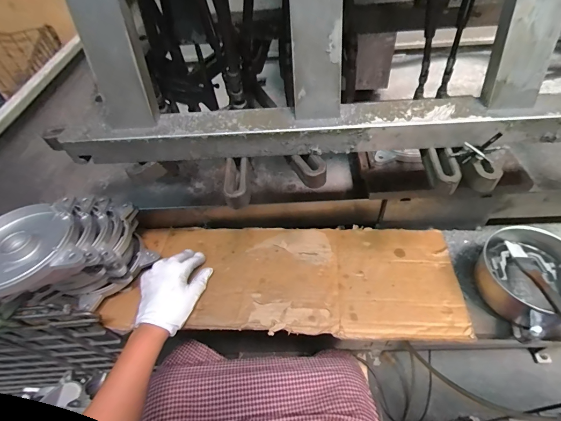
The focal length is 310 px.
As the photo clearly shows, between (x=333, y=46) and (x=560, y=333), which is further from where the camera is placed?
(x=560, y=333)

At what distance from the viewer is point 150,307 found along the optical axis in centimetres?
50.0

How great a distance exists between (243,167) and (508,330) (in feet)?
1.504

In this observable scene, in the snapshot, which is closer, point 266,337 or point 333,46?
point 333,46

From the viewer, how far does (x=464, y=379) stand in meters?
1.111

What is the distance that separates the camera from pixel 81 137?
41.2cm

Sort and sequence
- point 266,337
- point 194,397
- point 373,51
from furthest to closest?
1. point 266,337
2. point 373,51
3. point 194,397

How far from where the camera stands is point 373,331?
477 mm

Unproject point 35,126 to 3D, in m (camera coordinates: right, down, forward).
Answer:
(-0.460, -0.158, 0.616)

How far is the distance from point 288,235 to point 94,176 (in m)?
0.431

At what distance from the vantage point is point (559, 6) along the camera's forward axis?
1.027 feet

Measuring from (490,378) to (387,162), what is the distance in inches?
41.95

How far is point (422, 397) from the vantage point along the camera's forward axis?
1.077m

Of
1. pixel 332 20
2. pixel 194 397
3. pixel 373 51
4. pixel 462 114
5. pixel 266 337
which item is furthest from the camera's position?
pixel 266 337

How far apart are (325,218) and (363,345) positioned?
62.5 cm

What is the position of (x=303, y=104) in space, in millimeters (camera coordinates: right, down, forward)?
(28, -129, 384)

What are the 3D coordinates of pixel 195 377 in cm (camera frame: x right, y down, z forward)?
(-16.2, 32.2, 61.6)

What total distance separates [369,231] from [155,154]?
399 mm

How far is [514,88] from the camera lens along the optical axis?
14.14 inches

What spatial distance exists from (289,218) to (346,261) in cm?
16.3

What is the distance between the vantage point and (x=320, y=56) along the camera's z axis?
0.356 m

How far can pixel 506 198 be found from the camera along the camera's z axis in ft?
1.897
